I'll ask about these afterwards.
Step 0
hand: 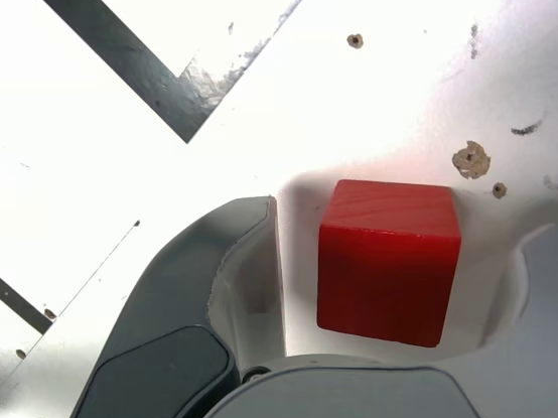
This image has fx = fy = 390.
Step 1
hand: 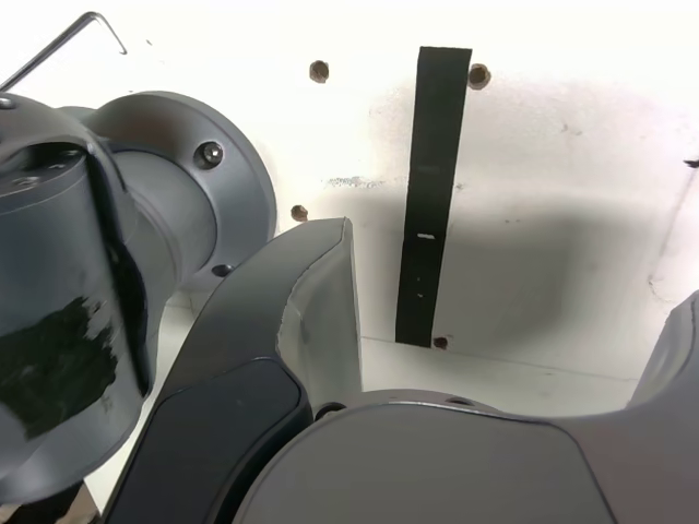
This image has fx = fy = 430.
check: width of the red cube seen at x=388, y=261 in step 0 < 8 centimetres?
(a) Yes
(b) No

(a)

